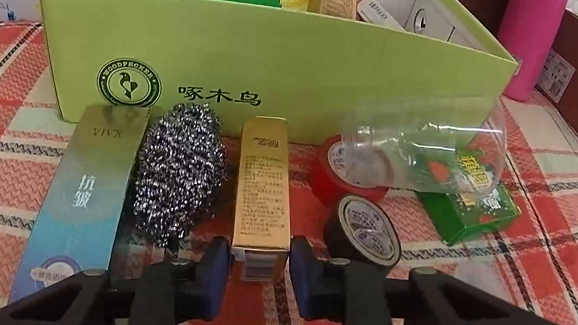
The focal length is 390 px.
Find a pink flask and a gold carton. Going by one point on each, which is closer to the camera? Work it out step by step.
Pink flask: at (540, 9), depth ≈ 29.8 cm
Gold carton: at (262, 183), depth ≈ 16.7 cm
Depths: 16.7 < 29.8
Closer: gold carton
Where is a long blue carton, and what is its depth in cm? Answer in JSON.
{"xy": [80, 204], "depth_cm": 15.6}
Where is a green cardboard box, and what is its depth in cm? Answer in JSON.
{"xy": [212, 67], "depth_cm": 19.9}
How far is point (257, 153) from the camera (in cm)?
18.7
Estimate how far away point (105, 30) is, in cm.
17.8
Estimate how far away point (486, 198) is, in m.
0.217
